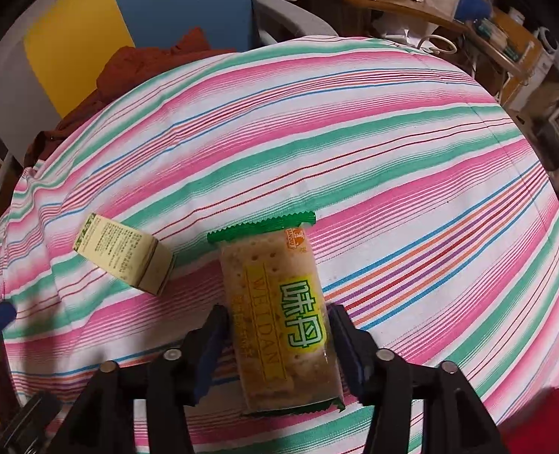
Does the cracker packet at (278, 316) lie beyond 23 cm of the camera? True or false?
false
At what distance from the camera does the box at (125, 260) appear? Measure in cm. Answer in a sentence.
The depth is 10.5 cm.
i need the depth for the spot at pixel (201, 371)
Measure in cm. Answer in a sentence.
The camera is 6.6 cm from the spot at pixel (201, 371).
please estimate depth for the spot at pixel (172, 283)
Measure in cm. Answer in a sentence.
The depth is 12.8 cm.
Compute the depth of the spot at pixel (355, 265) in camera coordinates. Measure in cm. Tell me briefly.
Approximately 12.4 cm.
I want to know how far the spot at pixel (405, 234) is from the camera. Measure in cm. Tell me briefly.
Close to 12.8 cm.
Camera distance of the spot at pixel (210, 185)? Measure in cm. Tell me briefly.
Estimated at 15.2 cm.
